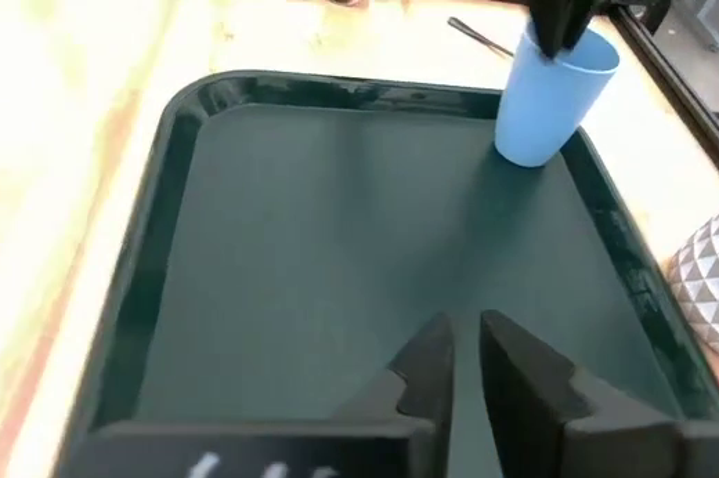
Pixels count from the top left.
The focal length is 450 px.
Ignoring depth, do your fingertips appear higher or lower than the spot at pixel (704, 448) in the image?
Higher

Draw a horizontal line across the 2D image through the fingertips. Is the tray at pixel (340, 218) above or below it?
Above

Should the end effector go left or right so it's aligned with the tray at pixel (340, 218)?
Left

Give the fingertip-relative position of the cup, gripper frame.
85 mm to the right, then 53 mm up, then 243 mm forward

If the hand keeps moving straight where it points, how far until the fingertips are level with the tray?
About 205 mm

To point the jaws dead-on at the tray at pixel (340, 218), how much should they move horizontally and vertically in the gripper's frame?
67 mm to the left, then 34 mm down

